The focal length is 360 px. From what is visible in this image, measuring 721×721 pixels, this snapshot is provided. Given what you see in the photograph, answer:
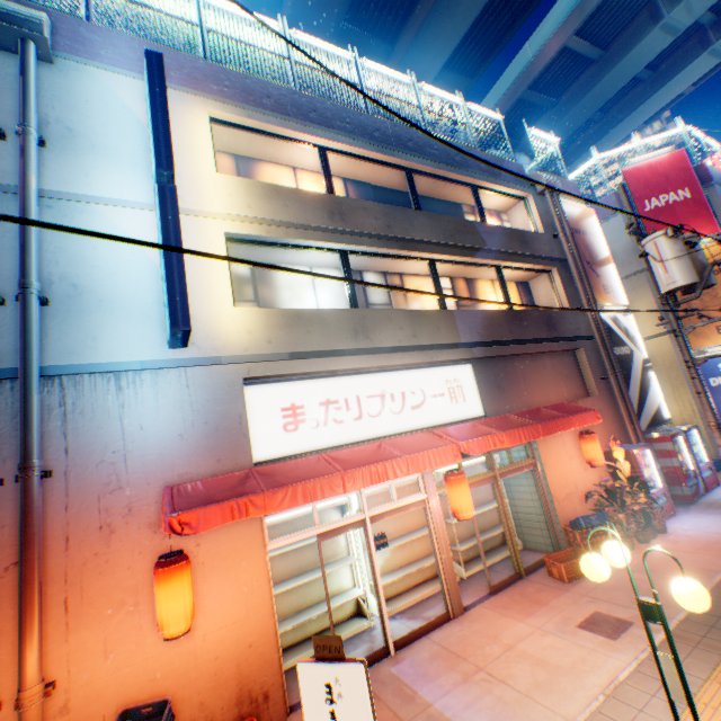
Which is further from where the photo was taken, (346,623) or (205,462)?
(346,623)

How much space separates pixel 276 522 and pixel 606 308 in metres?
13.4

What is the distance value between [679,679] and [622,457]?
8339 millimetres

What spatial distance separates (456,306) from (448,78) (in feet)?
69.9

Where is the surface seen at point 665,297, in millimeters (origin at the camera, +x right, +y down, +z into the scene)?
(8909, -1828, 10539)

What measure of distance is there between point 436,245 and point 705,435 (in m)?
14.4

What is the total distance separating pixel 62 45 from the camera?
22.0 ft

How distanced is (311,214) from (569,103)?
27.5 metres

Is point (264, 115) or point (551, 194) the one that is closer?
point (264, 115)

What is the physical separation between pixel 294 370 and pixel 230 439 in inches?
69.1

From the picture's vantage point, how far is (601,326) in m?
12.6

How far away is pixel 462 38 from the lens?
21.8m

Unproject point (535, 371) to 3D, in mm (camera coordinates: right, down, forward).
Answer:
(5417, 331, 11148)

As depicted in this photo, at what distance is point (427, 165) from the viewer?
1097 centimetres

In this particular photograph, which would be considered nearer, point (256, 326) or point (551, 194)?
point (256, 326)

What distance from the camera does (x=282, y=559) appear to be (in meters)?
7.78

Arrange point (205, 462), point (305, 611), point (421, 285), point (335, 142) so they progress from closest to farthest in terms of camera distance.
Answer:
1. point (205, 462)
2. point (305, 611)
3. point (335, 142)
4. point (421, 285)

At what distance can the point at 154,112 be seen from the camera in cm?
620

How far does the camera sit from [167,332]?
6.18m

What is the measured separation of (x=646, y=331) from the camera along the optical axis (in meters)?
16.3

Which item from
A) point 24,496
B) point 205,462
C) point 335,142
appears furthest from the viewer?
point 335,142

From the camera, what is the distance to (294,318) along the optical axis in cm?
741

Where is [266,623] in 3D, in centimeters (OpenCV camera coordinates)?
(-149, 416, 570)
